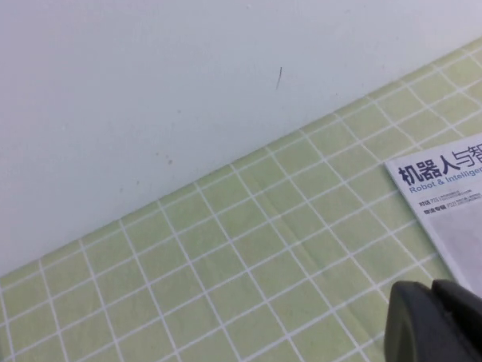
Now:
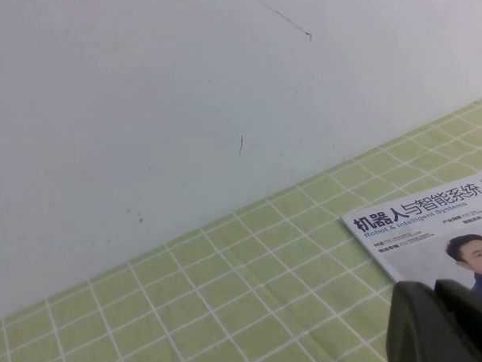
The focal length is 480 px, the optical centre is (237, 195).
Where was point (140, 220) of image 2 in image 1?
[170, 162]
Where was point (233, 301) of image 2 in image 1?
[269, 260]
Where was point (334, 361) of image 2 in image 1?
[372, 339]
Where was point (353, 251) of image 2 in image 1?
[395, 208]
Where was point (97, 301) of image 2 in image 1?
[131, 247]
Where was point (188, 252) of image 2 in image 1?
[220, 194]
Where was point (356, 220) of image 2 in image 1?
[401, 169]
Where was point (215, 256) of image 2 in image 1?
[249, 201]
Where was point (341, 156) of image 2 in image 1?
[390, 77]
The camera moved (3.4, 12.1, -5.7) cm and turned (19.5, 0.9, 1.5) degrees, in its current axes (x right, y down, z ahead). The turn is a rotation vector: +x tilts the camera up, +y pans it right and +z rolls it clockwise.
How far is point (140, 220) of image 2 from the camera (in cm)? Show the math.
Match in image 1: (170, 162)
Lens distortion: small
Without the rotation = (170, 162) rotated by (-19.5, -0.9, -1.5) degrees = (161, 331)
Disparity in y = 331 − 220 = 111 px
Pixels from centre = 331 − 195 = 136 px
Depth = (focal length × move down − pixels from centre × move ahead) ÷ disparity = (480 × 12.1 − 136 × (-5.7)) ÷ 111 = (5808 − (-775.2)) ÷ 111 = 6583.2 ÷ 111 = 59.3 cm
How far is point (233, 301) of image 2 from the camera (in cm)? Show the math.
Match in image 1: (269, 260)
Lens distortion: small
Without the rotation = (269, 260) rotated by (-19.5, -0.9, -1.5) degrees = (269, 441)
Disparity in y = 441 − 301 = 140 px
Pixels from centre = 441 − 195 = 246 px
Depth = (focal length × move down − pixels from centre × move ahead) ÷ disparity = (480 × 12.1 − 246 × (-5.7)) ÷ 140 = (5808 − (-1402.2)) ÷ 140 = 7210.2 ÷ 140 = 51.5 cm
